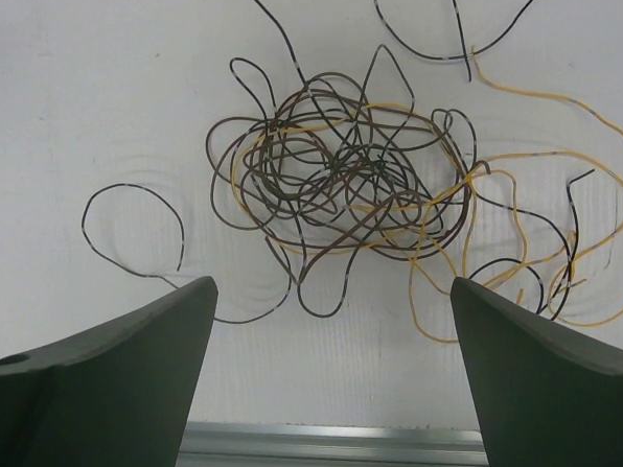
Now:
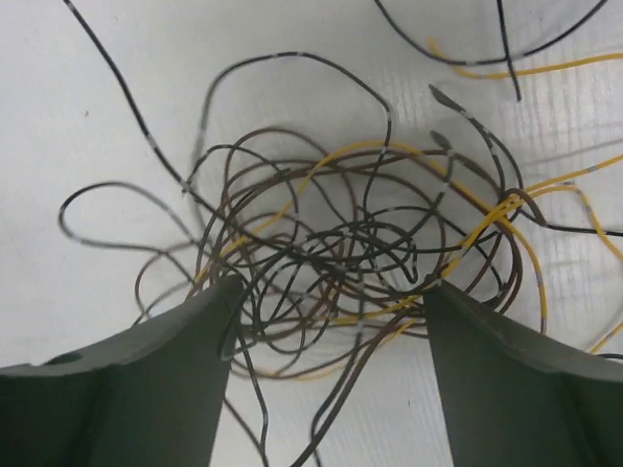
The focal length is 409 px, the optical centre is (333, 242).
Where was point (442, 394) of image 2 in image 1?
on the gripper
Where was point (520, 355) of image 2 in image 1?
on the gripper
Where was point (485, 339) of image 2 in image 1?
on the gripper
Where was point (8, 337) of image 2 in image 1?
[6, 226]
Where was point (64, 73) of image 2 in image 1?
[150, 23]
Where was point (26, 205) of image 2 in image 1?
[77, 112]
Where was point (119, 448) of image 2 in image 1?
on the gripper
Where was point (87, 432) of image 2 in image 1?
on the gripper
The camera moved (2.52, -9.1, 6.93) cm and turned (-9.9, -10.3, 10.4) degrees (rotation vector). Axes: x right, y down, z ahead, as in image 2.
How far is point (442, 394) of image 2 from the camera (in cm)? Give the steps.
Same point in image 1: it moves with the camera, so can't triangulate
Depth ~ 12.8 cm
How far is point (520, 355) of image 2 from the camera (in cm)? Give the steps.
Same point in image 1: it moves with the camera, so can't triangulate
Depth ~ 7.8 cm
